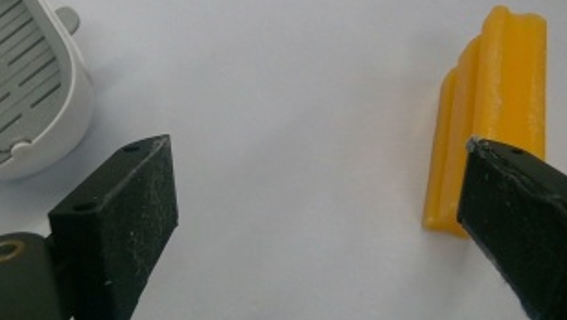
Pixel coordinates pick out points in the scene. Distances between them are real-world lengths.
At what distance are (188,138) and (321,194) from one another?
0.087 meters

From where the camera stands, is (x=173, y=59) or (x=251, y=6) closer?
(x=173, y=59)

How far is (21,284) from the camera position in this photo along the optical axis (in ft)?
0.206

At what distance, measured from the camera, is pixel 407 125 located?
0.254 metres

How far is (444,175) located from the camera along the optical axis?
0.213m

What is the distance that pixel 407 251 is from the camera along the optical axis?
219mm

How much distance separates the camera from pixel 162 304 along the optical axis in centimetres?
20.2

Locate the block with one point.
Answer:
[486, 111]

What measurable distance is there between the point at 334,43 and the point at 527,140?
14.5cm

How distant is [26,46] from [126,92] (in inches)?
2.25

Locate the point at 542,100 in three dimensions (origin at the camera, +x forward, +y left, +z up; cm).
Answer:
(18.8, -12.4, 2.9)

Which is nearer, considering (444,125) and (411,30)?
(444,125)

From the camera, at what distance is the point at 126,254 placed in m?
0.081

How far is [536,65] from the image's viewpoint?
0.642 ft

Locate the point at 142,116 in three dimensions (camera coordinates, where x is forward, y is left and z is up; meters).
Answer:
(0.250, 0.087, 0.027)

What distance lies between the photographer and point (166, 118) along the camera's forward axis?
0.250m

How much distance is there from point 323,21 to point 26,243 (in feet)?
0.832

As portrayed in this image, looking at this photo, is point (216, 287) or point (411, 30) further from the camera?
point (411, 30)
